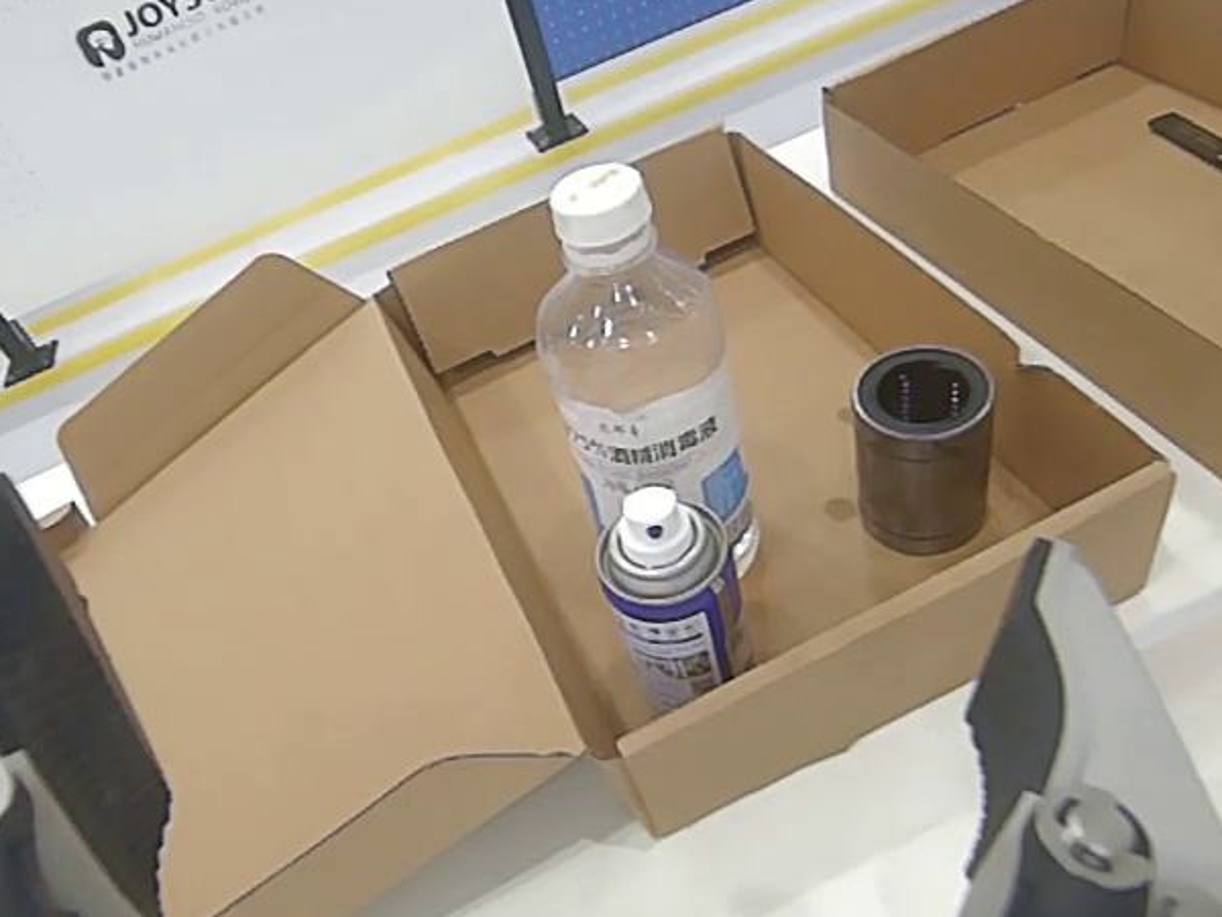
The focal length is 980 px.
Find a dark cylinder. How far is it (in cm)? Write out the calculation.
Pixel: (923, 406)
Edges: (924, 347), (924, 553)
Span in pixels = 553 - 347 = 206 px
Actual span ≈ 8.1 cm
Depth = focal length · actual span / span in pixels = 980 · 8.1 / 206 = 38.5 cm
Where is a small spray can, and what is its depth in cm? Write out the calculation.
Pixel: (671, 579)
Edges: (615, 612), (735, 572)
Span in pixels = √((735 - 615)² + (612 - 572)²) = 126 px
Actual span ≈ 4.0 cm
Depth = focal length · actual span / span in pixels = 980 · 4.0 / 126 = 31.1 cm
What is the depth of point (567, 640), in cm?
40.9
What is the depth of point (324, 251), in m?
2.347
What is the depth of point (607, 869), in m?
0.347
